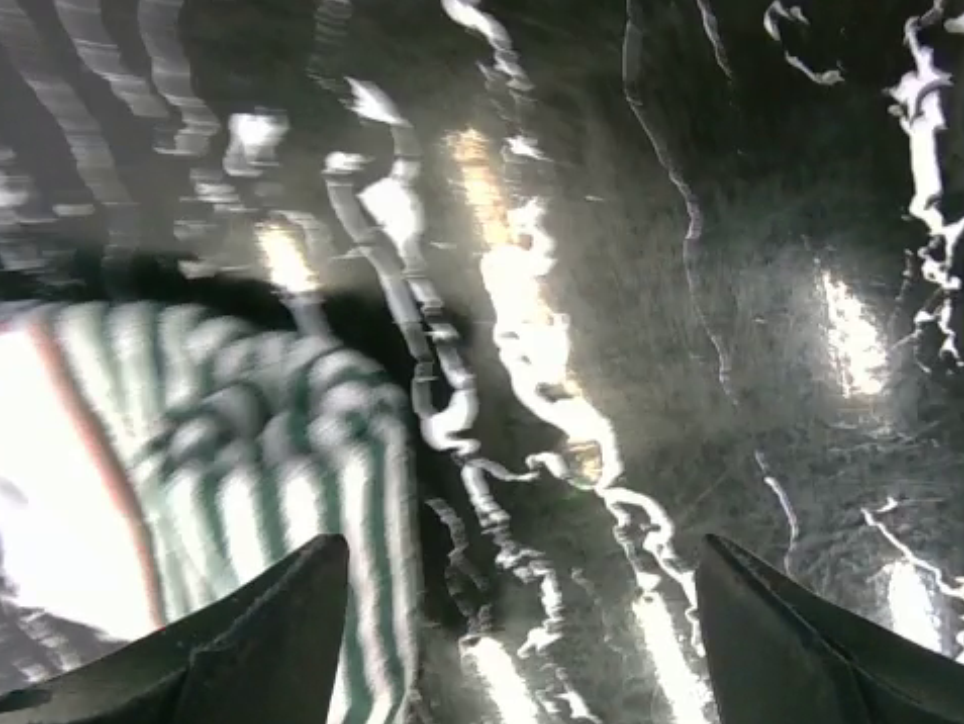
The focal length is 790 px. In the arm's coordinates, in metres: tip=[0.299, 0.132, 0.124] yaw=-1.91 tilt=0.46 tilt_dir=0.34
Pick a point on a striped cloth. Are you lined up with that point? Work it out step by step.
Striped cloth: pixel (83, 449)
Spot straight below the gripper: (631, 344)
Offset right in the image ≈ -0.191 m
Offset up in the image ≈ -0.048 m
Image right, in the arm's axes = (cos(yaw), sin(yaw)) = (cos(-1.91), sin(-1.91)) = (-0.333, -0.943)
Image up, in the arm's axes = (-sin(yaw), cos(yaw)) = (0.943, -0.333)
Move = offset right · image right + offset up · image up = -0.191 · (-0.333, -0.943) + (-0.048) · (0.943, -0.333) = (0.018, 0.196) m
Goal = tip + move = (0.299, 0.132) + (0.018, 0.196) = (0.317, 0.328) m
Distance to move = √(0.018² + 0.196²) = 0.197 m
Lined up (within 0.02 m)? 0.197 ≥ 0.02, so no
